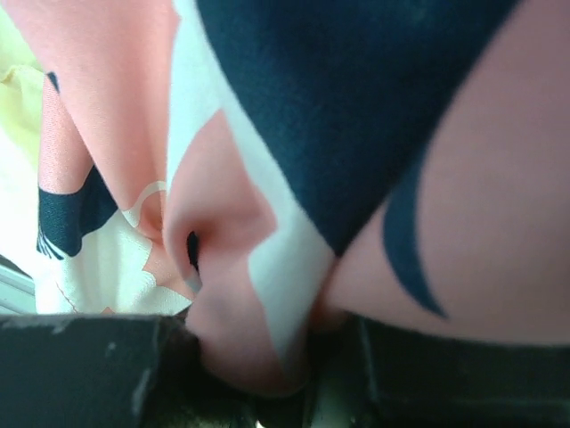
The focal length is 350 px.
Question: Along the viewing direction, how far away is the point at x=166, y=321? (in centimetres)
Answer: 3.4 centimetres.

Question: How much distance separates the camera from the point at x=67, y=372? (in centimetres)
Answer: 3.0 centimetres.

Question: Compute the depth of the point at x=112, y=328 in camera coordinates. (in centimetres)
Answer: 3.3 centimetres.

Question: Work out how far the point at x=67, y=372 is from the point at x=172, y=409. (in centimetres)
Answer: 1.0 centimetres.

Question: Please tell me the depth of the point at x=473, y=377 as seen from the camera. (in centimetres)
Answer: 3.1 centimetres.

